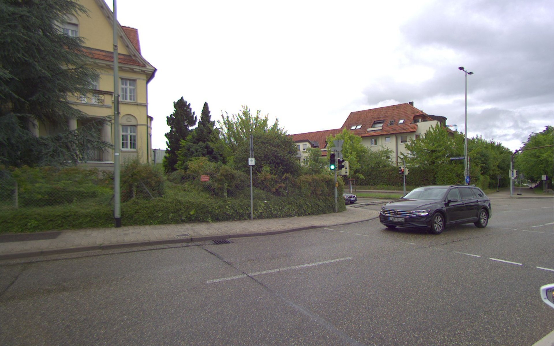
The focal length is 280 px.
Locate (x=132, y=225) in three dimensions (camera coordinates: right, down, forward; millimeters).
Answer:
(-4266, 1415, 8246)

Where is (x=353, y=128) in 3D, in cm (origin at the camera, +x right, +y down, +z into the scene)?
(1367, -828, 5228)

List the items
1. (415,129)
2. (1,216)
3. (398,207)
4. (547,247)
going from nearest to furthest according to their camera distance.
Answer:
(547,247) < (1,216) < (398,207) < (415,129)

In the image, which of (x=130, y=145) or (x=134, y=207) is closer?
(x=134, y=207)

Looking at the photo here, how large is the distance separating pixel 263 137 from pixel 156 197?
20.7 feet

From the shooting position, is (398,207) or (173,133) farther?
(173,133)

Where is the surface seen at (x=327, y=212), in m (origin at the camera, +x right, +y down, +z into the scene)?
(2.30, 1.69, 13.39)

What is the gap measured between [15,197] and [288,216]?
8.32 metres

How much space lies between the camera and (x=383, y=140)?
47921 millimetres

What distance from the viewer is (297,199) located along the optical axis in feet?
40.5

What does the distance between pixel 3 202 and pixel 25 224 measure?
1576 mm

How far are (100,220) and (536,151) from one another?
60.4 m

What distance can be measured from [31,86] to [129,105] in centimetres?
1112

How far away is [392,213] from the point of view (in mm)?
9568

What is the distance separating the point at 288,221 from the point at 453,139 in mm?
35888

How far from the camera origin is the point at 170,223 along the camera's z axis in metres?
8.79

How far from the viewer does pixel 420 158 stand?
3608 cm

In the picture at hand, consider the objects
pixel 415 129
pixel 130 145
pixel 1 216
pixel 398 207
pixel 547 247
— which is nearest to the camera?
pixel 547 247

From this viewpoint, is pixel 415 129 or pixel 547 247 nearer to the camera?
pixel 547 247

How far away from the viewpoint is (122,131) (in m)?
20.5

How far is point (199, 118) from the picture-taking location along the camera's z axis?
20089mm

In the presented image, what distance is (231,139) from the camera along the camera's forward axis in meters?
17.9

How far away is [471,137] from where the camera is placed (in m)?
49.9
